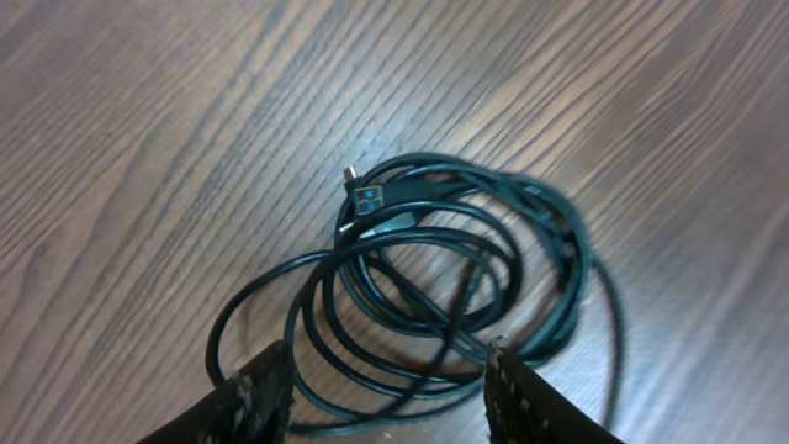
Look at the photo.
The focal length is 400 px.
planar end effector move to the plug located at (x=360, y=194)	Left: 1.6 cm / up: 0.1 cm.
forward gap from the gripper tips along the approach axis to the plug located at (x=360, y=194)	10.4 cm.
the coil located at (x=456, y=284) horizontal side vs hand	Right.
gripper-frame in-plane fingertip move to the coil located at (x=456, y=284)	Right: 3.3 cm / down: 5.3 cm.
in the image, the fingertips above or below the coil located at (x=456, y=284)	Below.
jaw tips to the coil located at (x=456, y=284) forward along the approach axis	10.9 cm.
